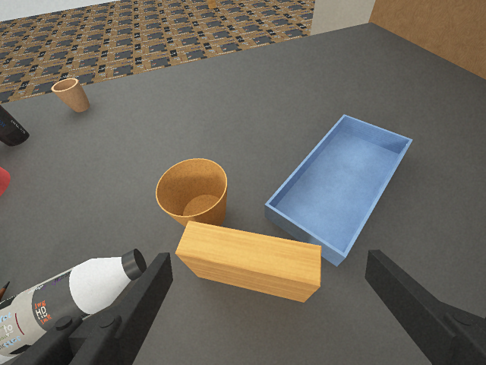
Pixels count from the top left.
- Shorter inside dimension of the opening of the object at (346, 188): 3.7 inches
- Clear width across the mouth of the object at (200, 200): 3.0 inches
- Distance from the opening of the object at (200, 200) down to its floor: 2.5 inches
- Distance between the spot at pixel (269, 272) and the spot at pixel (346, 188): 7.5 inches
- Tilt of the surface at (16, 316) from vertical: 76°
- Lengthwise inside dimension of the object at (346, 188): 8.1 inches
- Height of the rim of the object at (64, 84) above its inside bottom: 2.0 inches
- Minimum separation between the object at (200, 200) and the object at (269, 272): 0.4 inches
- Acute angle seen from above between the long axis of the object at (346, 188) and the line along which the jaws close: 50°
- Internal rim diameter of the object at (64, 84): 1.7 inches
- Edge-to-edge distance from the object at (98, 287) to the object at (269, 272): 2.0 inches
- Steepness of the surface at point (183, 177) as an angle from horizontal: 81°
